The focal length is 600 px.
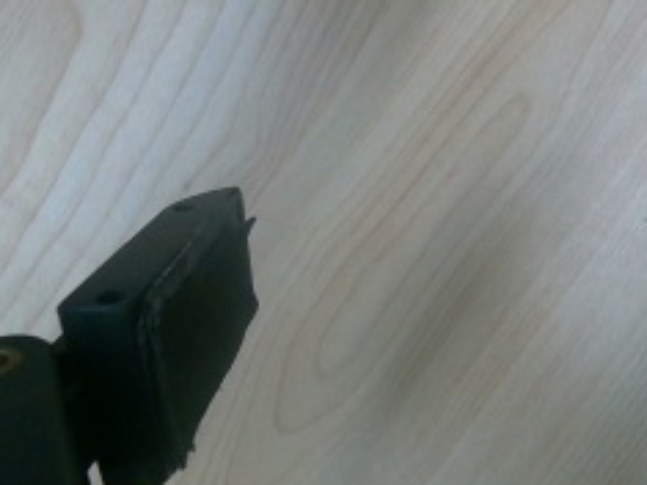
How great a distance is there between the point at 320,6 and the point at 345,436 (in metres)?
0.130

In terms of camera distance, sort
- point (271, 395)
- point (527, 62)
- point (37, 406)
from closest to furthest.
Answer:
point (37, 406)
point (527, 62)
point (271, 395)

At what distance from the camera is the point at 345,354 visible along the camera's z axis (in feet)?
0.606

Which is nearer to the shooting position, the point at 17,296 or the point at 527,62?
the point at 527,62

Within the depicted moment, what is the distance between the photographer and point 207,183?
0.187 meters

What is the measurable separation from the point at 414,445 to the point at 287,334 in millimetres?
52

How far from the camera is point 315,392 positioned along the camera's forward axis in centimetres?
18.7

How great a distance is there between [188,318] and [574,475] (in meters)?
0.145

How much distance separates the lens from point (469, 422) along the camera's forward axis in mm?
180

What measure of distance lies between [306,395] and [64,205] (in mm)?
93

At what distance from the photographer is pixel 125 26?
0.187 metres

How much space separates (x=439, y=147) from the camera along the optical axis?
17.4 centimetres

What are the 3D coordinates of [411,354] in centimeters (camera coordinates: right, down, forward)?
(2.7, 3.4, 18.1)

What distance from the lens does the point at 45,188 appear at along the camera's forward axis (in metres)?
0.196

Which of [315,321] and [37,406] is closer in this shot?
[37,406]

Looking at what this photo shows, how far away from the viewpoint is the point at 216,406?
0.194m

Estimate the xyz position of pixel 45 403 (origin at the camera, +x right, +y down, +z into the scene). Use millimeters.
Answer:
(-29, 17, 69)

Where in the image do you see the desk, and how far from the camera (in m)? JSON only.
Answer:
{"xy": [419, 75], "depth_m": 0.173}
